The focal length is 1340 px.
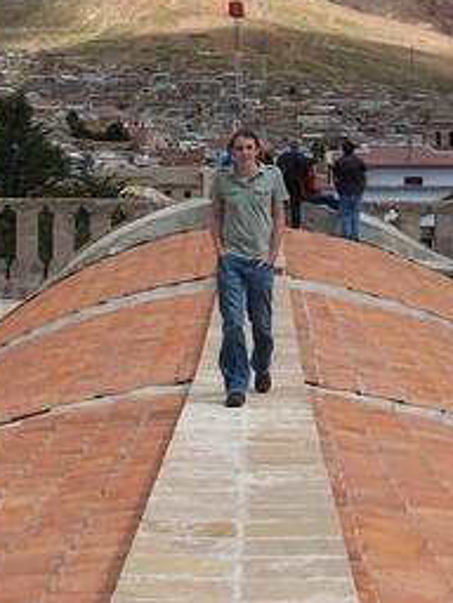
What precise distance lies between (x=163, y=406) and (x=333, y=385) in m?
0.89

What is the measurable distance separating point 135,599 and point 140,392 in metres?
2.80

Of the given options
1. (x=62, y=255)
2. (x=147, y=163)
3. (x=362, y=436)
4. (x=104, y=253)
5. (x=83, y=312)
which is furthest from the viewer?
(x=147, y=163)

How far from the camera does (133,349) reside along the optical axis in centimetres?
713

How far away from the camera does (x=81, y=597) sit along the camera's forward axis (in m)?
3.70

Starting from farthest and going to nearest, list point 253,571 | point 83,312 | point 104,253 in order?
1. point 104,253
2. point 83,312
3. point 253,571

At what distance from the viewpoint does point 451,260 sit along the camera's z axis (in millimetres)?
14719

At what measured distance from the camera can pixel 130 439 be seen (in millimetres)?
5419

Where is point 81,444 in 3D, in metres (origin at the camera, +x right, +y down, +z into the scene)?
(-0.58, 0.57, 5.50)

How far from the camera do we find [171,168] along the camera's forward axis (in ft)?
156

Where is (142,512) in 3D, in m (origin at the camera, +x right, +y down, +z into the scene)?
(-0.26, 0.66, 4.33)

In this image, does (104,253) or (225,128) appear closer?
(104,253)

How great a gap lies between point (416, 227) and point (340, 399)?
11.0 m

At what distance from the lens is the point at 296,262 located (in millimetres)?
9322

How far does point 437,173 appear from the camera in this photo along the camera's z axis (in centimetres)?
3736

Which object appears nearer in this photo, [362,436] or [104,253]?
[362,436]

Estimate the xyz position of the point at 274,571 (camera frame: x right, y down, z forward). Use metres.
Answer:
(0.13, 0.70, 3.59)

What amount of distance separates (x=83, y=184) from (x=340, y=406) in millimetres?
33545

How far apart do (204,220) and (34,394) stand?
471 cm

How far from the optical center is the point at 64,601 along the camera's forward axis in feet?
12.1

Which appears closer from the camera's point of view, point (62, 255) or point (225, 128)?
point (62, 255)

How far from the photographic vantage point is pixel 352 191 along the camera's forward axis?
12400 millimetres

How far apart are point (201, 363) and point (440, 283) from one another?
17.1 ft
